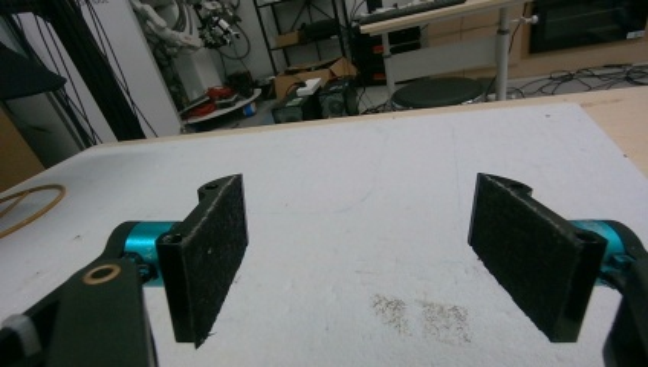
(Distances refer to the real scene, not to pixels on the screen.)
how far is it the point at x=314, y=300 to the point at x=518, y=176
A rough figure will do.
19 centimeters
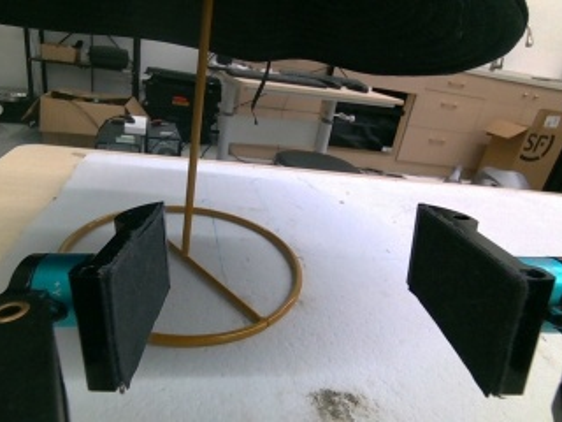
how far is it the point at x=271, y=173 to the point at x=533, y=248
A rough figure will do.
28 centimeters
